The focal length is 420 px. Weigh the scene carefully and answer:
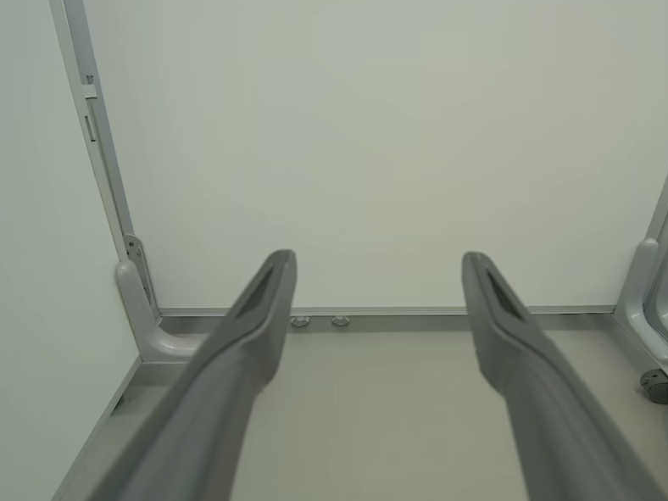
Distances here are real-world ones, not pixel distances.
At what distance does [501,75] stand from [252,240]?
473mm

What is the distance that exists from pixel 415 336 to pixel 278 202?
38.3 centimetres

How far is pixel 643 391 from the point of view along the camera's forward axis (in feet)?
2.253

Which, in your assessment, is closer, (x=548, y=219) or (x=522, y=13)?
(x=522, y=13)

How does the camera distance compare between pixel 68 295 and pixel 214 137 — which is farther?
pixel 214 137

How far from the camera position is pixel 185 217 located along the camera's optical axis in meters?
0.703

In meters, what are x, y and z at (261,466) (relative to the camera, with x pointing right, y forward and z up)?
(-0.101, 0.600, -0.306)

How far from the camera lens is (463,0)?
545mm

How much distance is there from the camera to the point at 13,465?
1.403 feet

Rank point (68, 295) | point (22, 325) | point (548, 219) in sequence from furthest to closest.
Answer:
point (548, 219) → point (68, 295) → point (22, 325)

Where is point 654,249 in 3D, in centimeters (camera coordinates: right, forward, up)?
(58.8, 71.1, 0.1)

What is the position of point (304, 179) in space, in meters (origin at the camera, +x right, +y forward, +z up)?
(-0.045, 0.670, 0.114)

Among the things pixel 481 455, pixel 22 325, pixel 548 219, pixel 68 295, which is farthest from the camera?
pixel 548 219

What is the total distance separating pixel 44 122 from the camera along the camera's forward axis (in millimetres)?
456

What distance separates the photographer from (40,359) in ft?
1.530

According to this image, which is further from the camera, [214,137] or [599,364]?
[599,364]

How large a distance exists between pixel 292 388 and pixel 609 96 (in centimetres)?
69.5

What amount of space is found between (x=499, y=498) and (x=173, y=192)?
2.147 ft

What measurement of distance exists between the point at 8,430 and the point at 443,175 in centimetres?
62.9

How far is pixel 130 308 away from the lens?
2.086 feet

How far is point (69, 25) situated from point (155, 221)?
11.63 inches

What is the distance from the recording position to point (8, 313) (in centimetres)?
42.0

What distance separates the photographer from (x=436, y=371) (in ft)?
2.442
